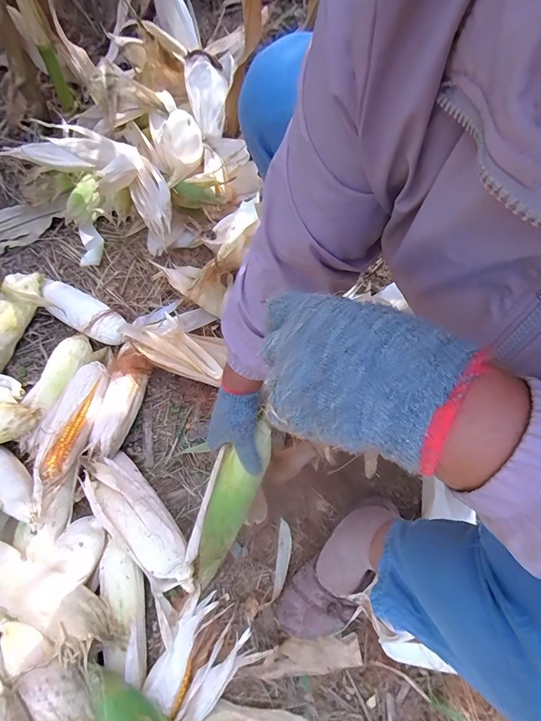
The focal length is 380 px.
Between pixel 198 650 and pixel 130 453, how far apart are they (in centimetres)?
32.6

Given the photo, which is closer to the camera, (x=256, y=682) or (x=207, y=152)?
(x=256, y=682)

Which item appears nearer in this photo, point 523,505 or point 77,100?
point 523,505

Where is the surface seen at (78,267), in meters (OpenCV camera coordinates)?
(-0.419, -0.203, 0.819)

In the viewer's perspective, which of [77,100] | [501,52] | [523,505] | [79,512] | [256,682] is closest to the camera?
[501,52]

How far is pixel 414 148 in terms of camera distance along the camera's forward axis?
18.2 centimetres

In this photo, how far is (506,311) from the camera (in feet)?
0.680

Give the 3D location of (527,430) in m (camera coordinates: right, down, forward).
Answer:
(0.112, 0.030, 0.164)

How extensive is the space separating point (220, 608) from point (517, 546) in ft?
1.748

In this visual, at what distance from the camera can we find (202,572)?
1.892ft

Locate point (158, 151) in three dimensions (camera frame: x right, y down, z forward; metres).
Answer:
(-0.235, -0.439, 0.788)

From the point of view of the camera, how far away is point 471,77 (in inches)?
5.73

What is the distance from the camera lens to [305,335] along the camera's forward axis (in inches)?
8.83

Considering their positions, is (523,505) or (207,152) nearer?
(523,505)

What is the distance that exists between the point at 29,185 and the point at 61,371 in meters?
0.480

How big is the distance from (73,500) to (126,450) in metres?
0.114

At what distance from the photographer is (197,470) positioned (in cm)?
67.7

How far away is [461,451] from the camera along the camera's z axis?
0.172 metres

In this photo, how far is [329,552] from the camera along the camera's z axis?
22.15 inches

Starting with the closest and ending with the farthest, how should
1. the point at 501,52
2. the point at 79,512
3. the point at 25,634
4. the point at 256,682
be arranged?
1. the point at 501,52
2. the point at 25,634
3. the point at 256,682
4. the point at 79,512

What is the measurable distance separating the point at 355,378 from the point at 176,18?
114.0cm

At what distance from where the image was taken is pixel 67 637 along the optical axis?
1.624 feet

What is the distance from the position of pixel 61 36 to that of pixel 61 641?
3.623 ft
